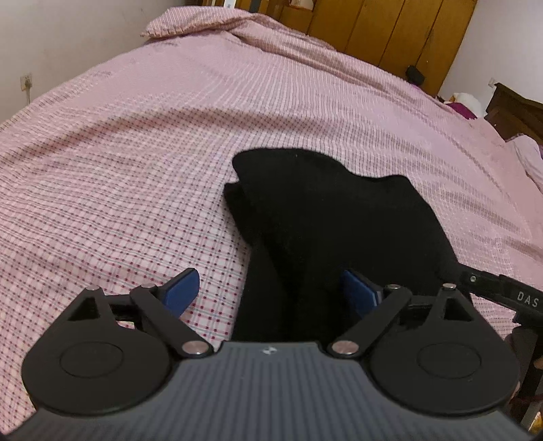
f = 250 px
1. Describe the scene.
A piece of black cloth lies partly folded on a broad pink patterned cover, with a black gripper in the foreground. Someone's hand is visible at the right edge, and there is a yellowish-brown surface in the background at the top.
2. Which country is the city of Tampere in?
Tampere is in Finland.
3. The black garment at column 325, row 217 to the spot at pixel column 433, row 186, how far (cm)?
33.6 centimetres
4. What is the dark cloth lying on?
The dark cloth is lying on a pink patterned cover that looks like a bedspread.
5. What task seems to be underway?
The gripper seems to be handling or folding a piece of dark cloth.
